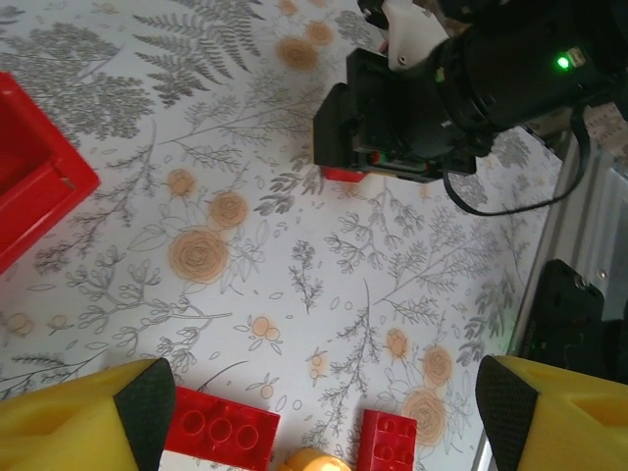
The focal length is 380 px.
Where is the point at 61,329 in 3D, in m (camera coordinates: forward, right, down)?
(0.222, -0.150, 0.055)

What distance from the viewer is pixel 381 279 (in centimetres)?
30.9

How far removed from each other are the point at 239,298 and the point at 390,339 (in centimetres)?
11.9

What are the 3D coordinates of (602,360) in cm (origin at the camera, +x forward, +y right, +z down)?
(27.9, 21.1, 9.2)

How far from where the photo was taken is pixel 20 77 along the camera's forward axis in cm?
26.2

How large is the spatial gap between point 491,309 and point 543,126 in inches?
11.38

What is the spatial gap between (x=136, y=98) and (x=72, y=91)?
0.139 feet

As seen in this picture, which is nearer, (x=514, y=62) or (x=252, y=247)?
(x=514, y=62)

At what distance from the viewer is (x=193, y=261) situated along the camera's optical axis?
26.2 cm

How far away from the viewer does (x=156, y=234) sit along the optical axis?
259 mm

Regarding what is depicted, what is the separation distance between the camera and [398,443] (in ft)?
0.82

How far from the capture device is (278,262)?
0.930ft

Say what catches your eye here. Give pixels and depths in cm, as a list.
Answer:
- red bin (29, 187): 20.1 cm

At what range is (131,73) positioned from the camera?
0.960 feet

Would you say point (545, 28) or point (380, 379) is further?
point (380, 379)

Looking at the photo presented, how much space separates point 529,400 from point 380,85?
20.1 cm

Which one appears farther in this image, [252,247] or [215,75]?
[215,75]

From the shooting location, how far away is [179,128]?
0.955 ft
